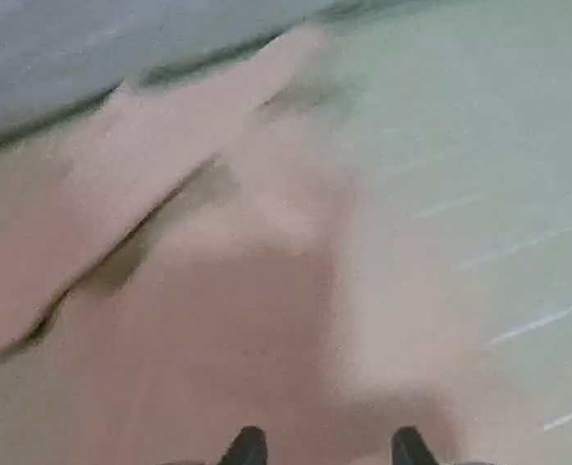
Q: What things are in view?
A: A pale pink item that looks like fabric, a pale green surface, a grey area at the top left, and two dark gripper tips.
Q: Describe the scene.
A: A blurry close-up shows a pale pink item, probably cloth, lying on a light green surface with faint pale streaks on the right. A grey area fills the top left corner. Two dark gripper tips poke in at the bottom edge.
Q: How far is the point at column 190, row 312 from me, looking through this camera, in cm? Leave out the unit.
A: 29.0
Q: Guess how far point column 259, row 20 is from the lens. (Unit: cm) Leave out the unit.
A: 52.5
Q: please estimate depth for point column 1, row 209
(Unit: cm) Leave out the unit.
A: 45.9
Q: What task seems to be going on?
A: The gripper may be handling or folding the pink item, which looks like cloth, but the exact task isn't clear.
